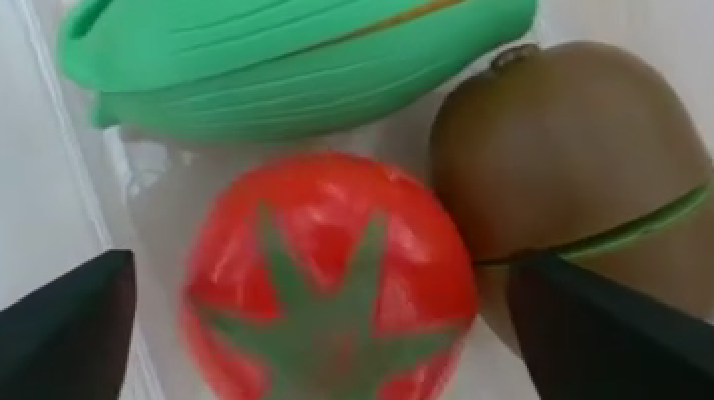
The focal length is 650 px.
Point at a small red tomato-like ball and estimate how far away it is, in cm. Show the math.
Position in the image: (328, 314)
Opposite edges: (196, 244), (458, 353)
Apparent size = √((458 − 196)² + (353 − 244)²) = 284 px
Physical size ≈ 4.9 cm
Depth = focal length × physical size / apparent size = 650 × 4.9 / 284 = 11.2 cm
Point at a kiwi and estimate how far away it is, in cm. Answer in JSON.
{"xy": [574, 163], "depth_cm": 10.9}
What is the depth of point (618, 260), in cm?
10.8
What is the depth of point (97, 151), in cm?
15.2
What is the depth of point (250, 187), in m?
0.114
